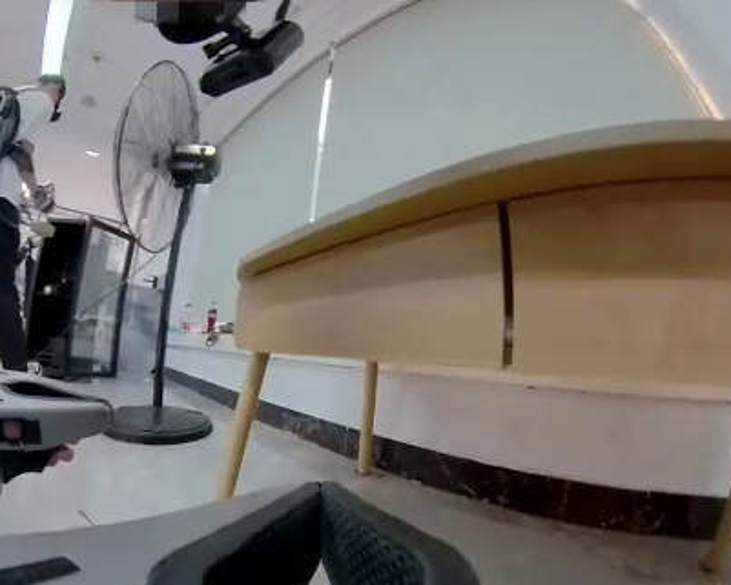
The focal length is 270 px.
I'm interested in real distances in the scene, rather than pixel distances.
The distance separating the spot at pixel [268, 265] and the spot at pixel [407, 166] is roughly 1.005 meters.
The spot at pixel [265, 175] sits 1.899 meters from the camera.
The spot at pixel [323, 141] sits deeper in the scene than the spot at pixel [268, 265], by 1.212 meters.
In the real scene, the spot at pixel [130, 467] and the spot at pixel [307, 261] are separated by 0.671 meters, point to point.
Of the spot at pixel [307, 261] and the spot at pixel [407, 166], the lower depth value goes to the spot at pixel [307, 261].
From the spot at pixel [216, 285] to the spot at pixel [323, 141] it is 1.331 meters.
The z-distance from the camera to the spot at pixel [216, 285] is 2.002 meters.
